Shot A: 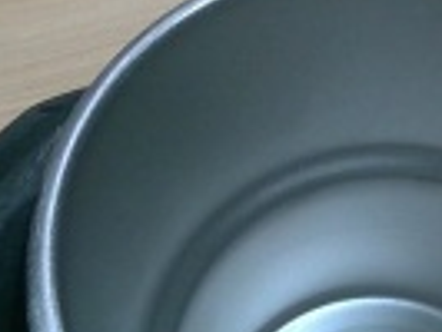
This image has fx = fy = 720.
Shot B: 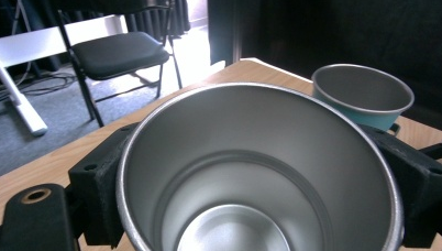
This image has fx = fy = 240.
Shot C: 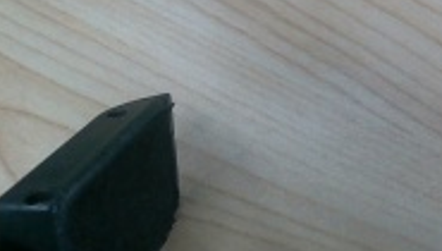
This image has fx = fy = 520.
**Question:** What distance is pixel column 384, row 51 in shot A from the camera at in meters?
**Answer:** 0.09 m

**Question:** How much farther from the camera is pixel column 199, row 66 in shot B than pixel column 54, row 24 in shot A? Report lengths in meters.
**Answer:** 1.68 m

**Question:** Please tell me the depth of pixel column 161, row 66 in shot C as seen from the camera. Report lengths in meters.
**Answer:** 0.12 m

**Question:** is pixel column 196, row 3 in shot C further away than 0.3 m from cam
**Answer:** Nope

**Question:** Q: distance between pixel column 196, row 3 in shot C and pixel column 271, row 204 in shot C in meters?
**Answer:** 0.05 m

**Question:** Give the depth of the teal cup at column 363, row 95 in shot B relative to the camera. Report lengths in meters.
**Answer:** 0.24 m

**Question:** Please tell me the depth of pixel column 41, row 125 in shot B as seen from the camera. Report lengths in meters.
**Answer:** 1.33 m

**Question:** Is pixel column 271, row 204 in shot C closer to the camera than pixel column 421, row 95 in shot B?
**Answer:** Yep

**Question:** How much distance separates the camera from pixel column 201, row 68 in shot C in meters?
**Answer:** 0.12 m

